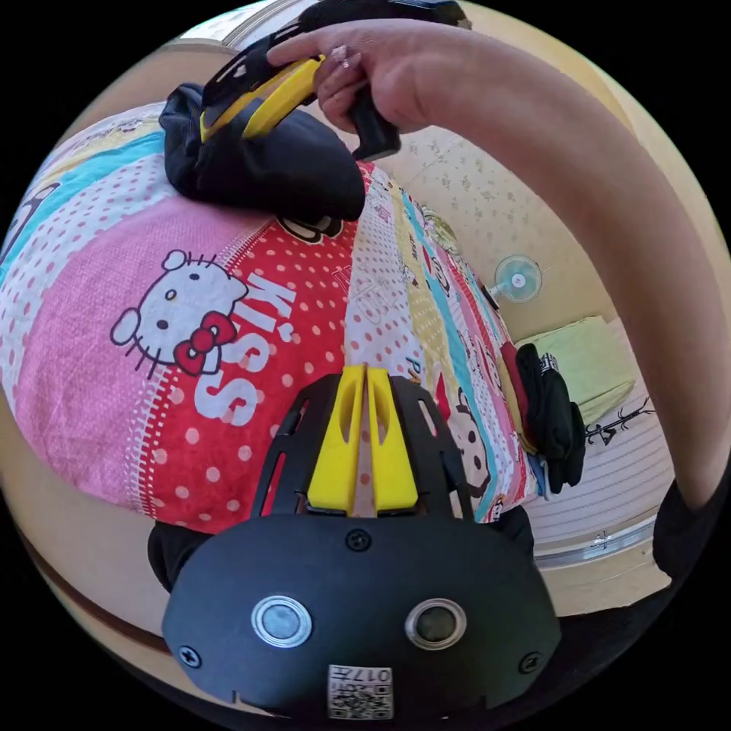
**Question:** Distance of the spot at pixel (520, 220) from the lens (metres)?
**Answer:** 1.110

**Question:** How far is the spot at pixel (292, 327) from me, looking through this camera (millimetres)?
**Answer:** 153

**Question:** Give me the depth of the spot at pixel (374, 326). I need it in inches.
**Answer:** 9.3

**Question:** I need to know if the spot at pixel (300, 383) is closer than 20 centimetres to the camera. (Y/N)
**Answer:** Y

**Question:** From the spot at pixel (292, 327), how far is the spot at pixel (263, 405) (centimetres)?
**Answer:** 6.3

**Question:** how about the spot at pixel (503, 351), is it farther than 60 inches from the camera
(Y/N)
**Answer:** N

